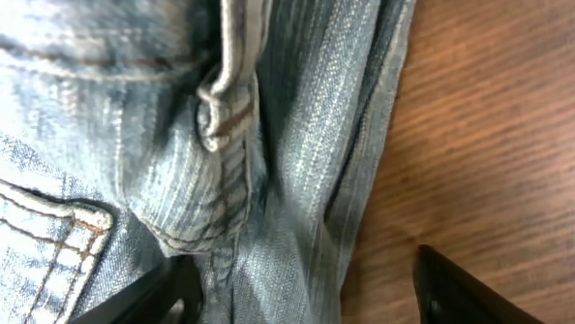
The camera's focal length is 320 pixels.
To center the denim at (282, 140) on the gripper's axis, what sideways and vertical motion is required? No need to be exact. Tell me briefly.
Correction is 6 mm to the left and 39 mm up.
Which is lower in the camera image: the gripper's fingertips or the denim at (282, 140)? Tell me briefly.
In the camera image, the gripper's fingertips appear lower than the denim at (282, 140).
